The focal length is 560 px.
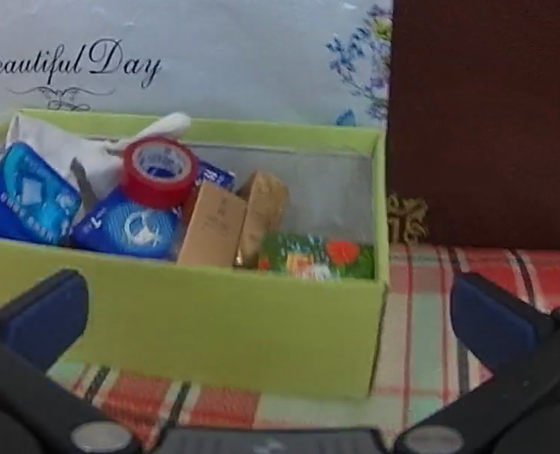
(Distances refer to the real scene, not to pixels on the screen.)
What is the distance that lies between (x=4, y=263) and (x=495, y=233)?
13.27 inches

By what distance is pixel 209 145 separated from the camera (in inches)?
15.38

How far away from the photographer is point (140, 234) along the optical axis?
0.312 meters

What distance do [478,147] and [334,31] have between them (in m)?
0.129

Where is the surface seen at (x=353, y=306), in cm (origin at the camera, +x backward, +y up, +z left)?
(-25.2, -3.6, -3.3)

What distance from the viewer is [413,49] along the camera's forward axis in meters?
0.346

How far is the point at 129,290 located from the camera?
267 mm

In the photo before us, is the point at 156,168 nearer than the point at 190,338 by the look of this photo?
No

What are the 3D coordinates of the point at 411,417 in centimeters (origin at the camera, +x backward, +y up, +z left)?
(-29.0, -10.5, -7.1)

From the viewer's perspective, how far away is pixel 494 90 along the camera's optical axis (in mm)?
352

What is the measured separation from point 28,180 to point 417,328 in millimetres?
242

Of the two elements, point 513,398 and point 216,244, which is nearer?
point 513,398

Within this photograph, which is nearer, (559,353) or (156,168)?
(559,353)

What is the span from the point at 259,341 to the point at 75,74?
0.241 metres

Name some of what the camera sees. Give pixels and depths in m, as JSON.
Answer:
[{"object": "green box", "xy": [150, 306], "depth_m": 0.271}, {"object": "plaid cloth", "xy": [531, 284], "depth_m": 0.365}, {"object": "green packet", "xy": [314, 254], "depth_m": 0.298}]

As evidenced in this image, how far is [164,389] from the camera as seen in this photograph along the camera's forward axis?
0.994 ft

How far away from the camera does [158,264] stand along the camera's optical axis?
0.255 metres

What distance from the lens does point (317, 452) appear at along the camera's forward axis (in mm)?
60
